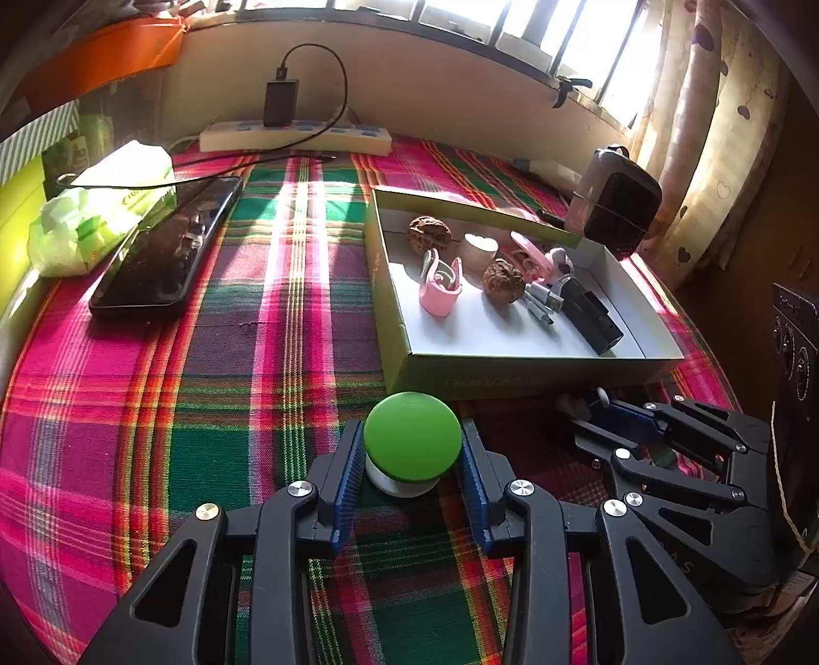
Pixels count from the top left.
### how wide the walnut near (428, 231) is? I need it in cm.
3.0 cm wide.

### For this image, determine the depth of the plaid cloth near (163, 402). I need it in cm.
Somewhere near 10.9 cm.

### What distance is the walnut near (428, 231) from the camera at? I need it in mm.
About 201 mm from the camera.

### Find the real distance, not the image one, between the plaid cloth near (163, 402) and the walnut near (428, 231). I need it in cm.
Best guess: 18.5 cm.

